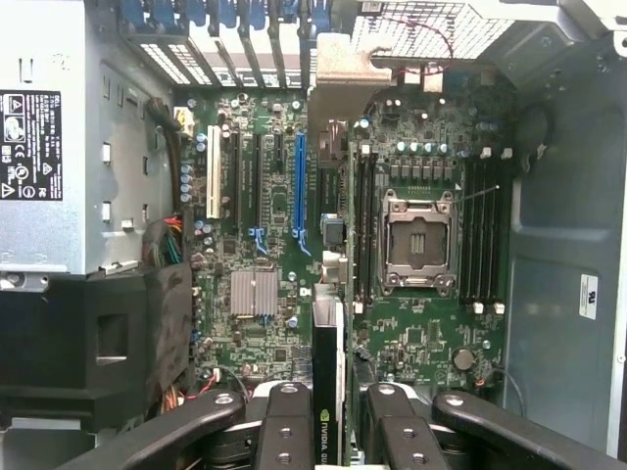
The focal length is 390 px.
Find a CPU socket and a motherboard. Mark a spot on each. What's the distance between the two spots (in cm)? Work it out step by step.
CPU socket: pixel (418, 229), depth ~ 37.3 cm
Motherboard: pixel (432, 162), depth ~ 37.2 cm
Gap across the image ~ 6.7 cm
Depth gap = 37.3 - 37.2 = 0.1 cm
Straight-line distance = sqrt(gap across the image**2 + depth gap**2) = sqrt(6.7**2 + 0.1**2) = 6.7 cm
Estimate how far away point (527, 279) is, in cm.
34.8
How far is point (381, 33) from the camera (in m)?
0.292
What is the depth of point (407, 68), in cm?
34.2
